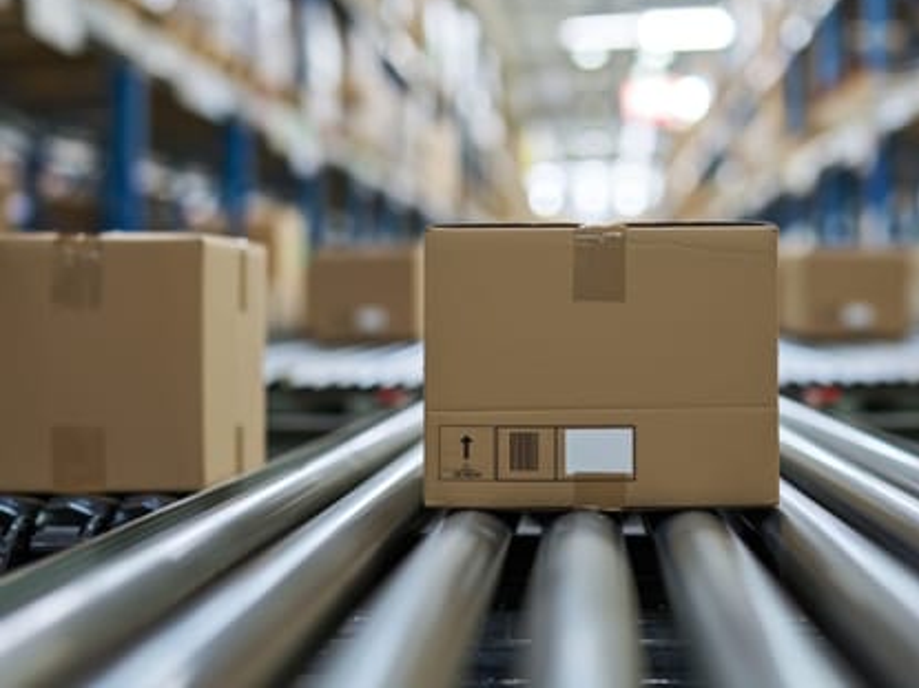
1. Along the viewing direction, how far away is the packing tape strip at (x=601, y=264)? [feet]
6.2 feet
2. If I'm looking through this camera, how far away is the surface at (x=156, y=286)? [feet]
6.8 feet
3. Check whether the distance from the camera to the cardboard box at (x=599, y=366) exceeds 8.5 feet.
No
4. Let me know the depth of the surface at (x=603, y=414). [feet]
6.2 feet
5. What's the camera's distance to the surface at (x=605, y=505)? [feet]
6.2 feet
